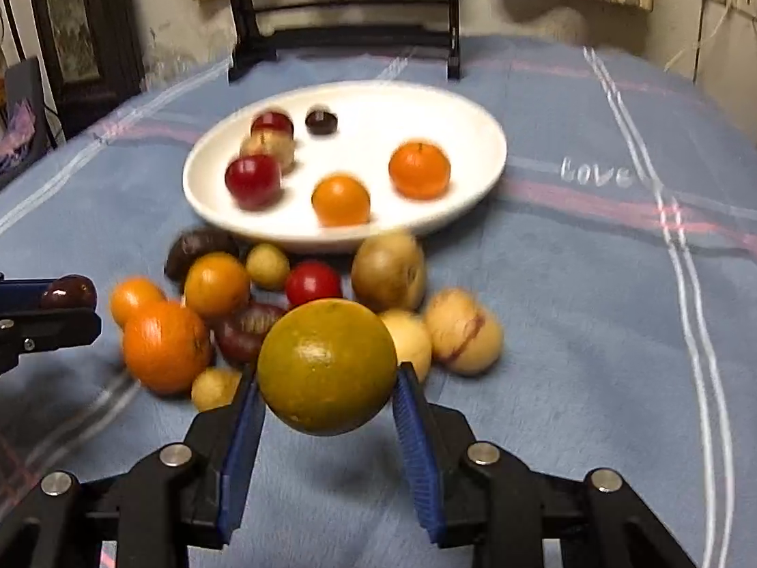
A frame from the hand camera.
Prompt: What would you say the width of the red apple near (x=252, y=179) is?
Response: Approximately 0.039 m

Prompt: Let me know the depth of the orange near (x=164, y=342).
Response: Approximately 0.182 m

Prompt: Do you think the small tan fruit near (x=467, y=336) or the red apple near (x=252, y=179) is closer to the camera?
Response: The small tan fruit

